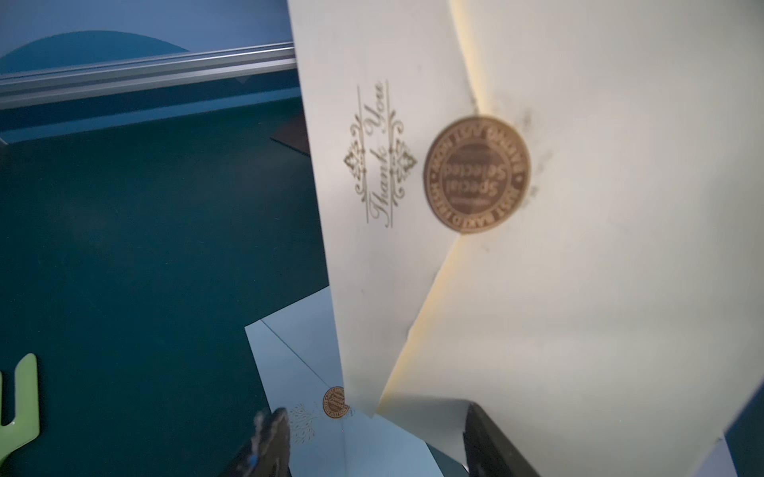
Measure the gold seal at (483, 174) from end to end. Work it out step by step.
True size ~ 2.2 cm
Opposite edges: (424, 174), (529, 174)
Apparent size = 529 - 424 = 105 px
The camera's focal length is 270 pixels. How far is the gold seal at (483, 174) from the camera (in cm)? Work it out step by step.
Distance from the camera = focal length * true size / apparent size = 270 * 2.2 / 105 = 5.7 cm
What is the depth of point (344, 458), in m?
0.227
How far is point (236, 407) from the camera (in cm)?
24.5
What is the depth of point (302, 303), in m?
0.295
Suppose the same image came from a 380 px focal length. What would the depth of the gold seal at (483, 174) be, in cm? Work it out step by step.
Distance from the camera = focal length * true size / apparent size = 380 * 2.2 / 105 = 8.0 cm
